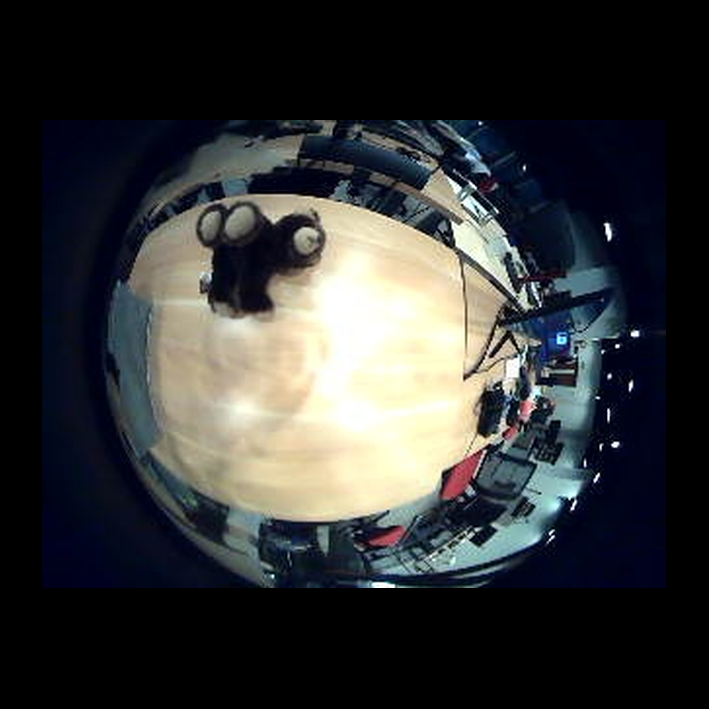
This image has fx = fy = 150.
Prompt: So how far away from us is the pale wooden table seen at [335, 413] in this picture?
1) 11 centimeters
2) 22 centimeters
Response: 2

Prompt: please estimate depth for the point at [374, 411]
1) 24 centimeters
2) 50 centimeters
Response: 1

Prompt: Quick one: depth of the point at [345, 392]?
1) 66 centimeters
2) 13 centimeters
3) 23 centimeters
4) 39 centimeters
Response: 3

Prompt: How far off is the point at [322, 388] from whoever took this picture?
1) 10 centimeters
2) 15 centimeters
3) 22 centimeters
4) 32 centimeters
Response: 3

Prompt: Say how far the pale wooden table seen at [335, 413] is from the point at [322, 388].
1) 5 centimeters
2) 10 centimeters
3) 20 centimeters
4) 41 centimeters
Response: 1

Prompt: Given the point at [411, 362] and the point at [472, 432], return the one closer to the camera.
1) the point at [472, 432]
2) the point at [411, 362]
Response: 2

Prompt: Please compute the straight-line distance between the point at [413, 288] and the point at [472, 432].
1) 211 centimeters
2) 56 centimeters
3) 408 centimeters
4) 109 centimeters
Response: 2

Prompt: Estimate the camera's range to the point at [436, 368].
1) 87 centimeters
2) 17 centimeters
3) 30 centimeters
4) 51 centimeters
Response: 3

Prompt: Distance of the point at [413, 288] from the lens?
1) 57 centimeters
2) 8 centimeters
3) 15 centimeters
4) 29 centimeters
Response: 4

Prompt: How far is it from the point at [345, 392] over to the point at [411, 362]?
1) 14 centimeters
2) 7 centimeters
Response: 1

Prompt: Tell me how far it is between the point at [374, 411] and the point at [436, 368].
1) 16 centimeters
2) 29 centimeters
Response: 1

